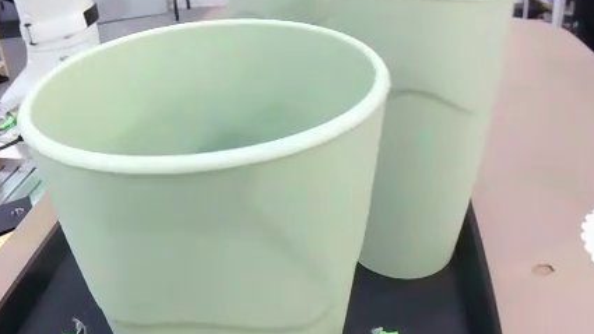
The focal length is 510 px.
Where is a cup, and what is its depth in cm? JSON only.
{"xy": [210, 274], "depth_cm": 9.8}
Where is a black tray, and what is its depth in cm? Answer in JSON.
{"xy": [443, 313], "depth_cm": 24.5}
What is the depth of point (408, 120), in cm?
20.9
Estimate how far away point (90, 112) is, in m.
0.140
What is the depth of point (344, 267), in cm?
11.6
